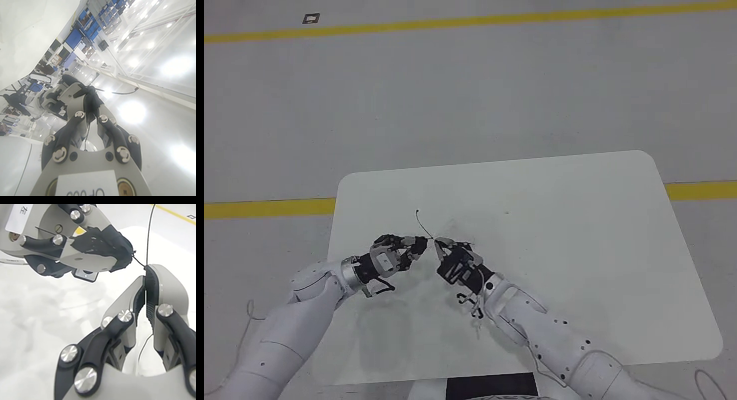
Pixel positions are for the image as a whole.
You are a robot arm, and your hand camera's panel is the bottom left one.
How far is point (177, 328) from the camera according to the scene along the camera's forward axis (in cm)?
7.3

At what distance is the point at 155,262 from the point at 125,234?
170 millimetres

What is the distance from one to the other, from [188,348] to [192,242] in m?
1.933

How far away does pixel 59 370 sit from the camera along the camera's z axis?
7.8 cm

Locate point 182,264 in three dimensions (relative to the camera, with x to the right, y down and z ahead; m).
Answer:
(0.226, -0.099, 0.353)

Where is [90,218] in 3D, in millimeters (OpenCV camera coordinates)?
(-6, -70, 123)

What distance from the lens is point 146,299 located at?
0.366ft

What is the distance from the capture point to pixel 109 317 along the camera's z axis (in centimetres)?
9.1

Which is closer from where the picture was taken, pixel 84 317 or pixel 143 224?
pixel 84 317

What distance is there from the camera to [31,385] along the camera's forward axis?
0.817ft

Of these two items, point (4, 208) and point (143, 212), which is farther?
point (143, 212)

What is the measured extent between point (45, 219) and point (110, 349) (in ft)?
0.400

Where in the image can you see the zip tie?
(149,222)

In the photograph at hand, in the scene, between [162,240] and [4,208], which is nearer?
[4,208]

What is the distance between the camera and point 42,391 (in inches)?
9.53

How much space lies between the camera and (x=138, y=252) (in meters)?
0.406

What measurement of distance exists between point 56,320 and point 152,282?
9.04 inches

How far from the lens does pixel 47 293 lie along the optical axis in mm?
345
